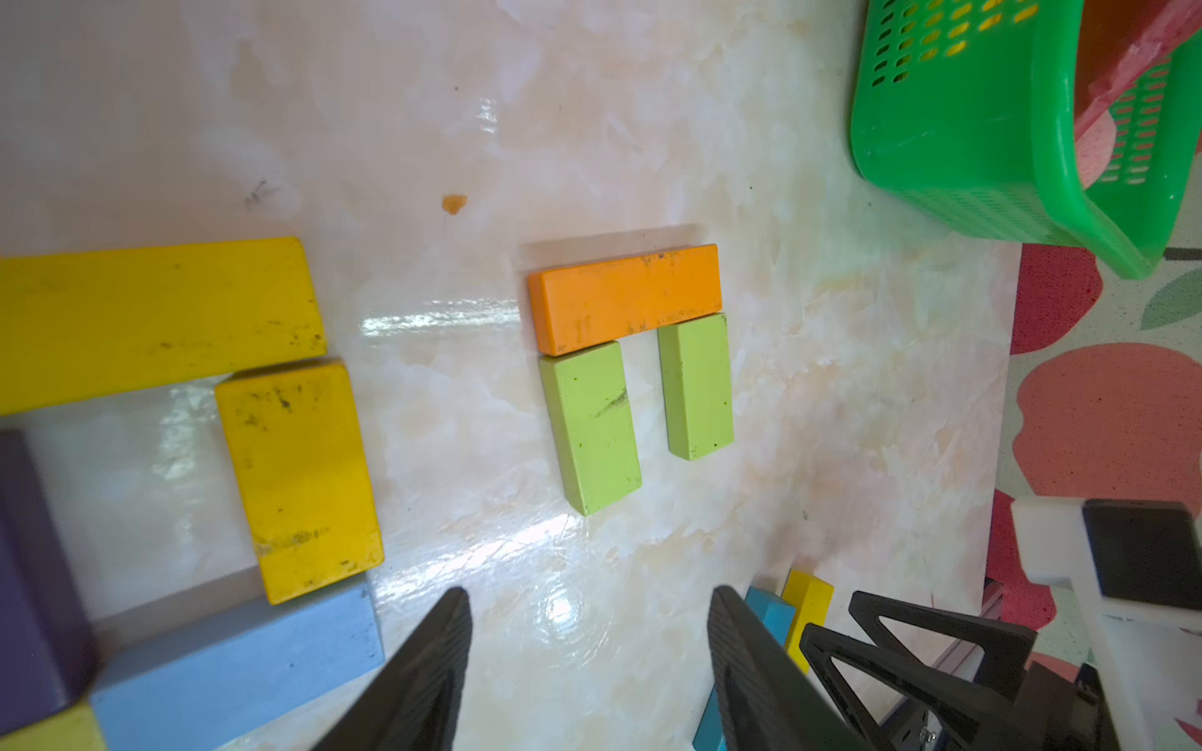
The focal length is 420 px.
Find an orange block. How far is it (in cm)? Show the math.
Position in the image: (595, 303)
Endpoints: (621, 259), (633, 333)
Span in the image = √((633 − 621)² + (333 − 259)²) = 75 px
Actual span ≈ 2.7 cm
Depth = focal length × actual span ÷ span in the image = 420 × 2.7 ÷ 75 = 15.1 cm
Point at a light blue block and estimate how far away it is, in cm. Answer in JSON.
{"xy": [185, 692], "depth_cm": 10.8}
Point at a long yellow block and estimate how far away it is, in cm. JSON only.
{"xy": [114, 321], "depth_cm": 9.3}
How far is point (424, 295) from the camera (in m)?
0.139
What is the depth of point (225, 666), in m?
0.111
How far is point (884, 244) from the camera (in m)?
0.281
